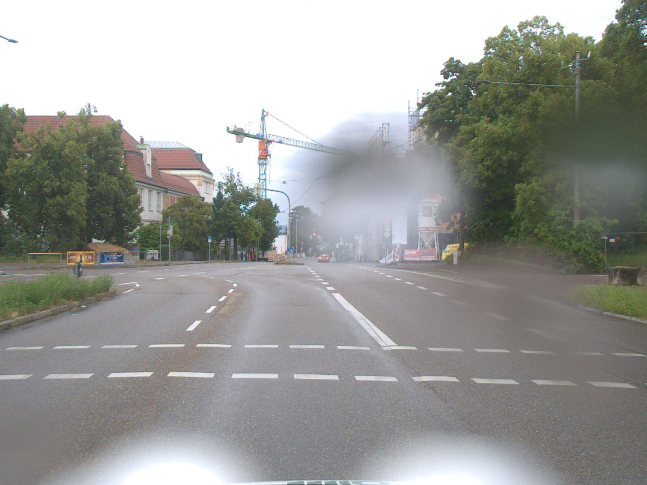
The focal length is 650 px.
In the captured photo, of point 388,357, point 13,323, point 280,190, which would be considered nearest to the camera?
point 388,357

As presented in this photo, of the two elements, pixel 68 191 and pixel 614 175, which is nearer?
pixel 614 175

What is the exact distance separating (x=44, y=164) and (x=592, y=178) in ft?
124

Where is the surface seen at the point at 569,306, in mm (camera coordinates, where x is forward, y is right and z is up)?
(17573, 6539, -1627)

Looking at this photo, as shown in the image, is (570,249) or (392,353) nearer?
(392,353)

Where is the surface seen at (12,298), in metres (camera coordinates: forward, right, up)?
(13.51, -6.52, -1.11)

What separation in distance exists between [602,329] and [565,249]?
22.2 m

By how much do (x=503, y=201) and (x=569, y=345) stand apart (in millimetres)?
33293

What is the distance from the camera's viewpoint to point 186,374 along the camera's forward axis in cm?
742

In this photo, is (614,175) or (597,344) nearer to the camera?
(597,344)

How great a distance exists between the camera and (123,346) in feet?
31.5

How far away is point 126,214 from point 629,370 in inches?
2159

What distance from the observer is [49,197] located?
5030 centimetres

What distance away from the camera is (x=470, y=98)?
46.7 m

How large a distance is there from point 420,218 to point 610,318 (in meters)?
57.1

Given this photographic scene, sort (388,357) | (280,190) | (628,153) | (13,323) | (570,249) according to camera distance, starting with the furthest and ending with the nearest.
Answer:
(280,190), (570,249), (628,153), (13,323), (388,357)

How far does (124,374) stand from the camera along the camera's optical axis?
7415 millimetres

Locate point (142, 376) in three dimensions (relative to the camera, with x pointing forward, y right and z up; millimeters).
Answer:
(7269, -2029, -1432)

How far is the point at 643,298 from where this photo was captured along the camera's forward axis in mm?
15827

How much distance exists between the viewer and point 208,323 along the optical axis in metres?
12.2

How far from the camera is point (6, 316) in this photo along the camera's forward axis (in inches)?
482

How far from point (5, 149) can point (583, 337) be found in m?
55.1

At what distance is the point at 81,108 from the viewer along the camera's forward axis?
186ft
